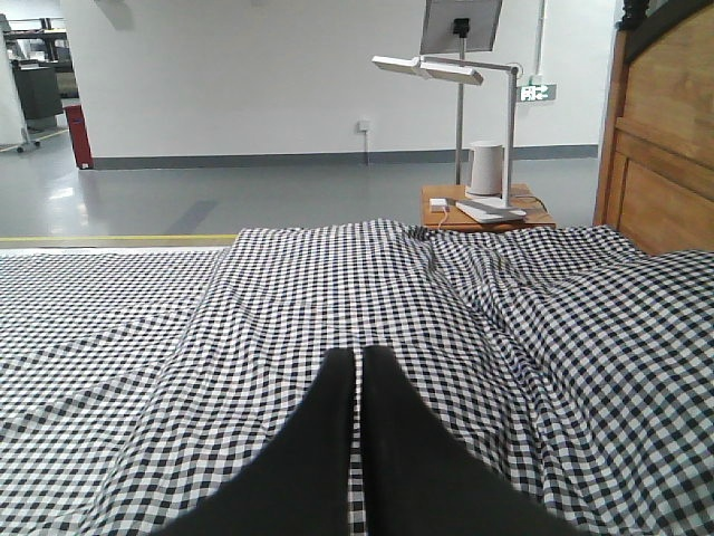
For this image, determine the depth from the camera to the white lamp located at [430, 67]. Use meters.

Approx. 1.418 meters

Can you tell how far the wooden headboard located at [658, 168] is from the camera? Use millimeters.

Approx. 1199 millimeters

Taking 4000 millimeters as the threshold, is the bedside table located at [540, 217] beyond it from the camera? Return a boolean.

False

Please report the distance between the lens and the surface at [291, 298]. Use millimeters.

Approx. 1064 millimeters

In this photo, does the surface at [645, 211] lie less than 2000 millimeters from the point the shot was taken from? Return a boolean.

True

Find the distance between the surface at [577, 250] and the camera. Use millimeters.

Approx. 1325 millimeters

